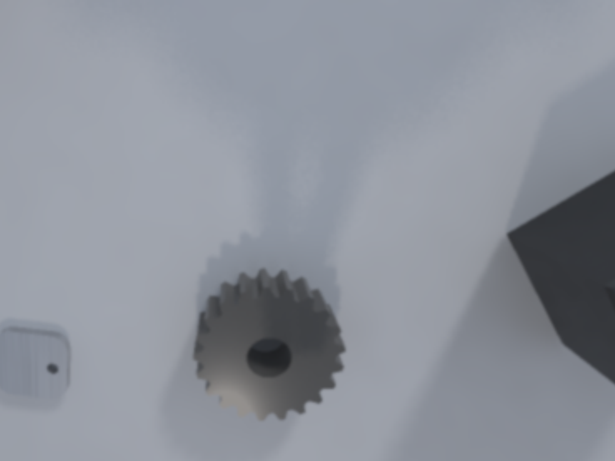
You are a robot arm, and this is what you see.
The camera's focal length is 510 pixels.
- What distance is the gear at pixel column 274, row 368 from the camera at? A rough figure will do. Use a full sentence.
- The scene depth at the gear at pixel column 274, row 368 is 0.15 m.
- How far back is the surface at column 517, row 411 relative to the surface at column 127, row 129, as seen by the camera? A rough figure will do. Use a full sentence.
- Relative to the surface at column 127, row 129, the surface at column 517, row 411 is further back by 0.04 m.
- Determine the distance from the key at pixel column 15, row 361 to the gear at pixel column 274, row 368. A rough figure will do. Use a full sentence.
- distance from the key at pixel column 15, row 361 to the gear at pixel column 274, row 368 is roughly 0.09 m
- I'm wondering how far the surface at column 27, row 416 is from the surface at column 30, row 306. A rough figure will do. Use a full sentence.
- The distance separating the surface at column 30, row 306 and the surface at column 27, row 416 is roughly 0.04 m.
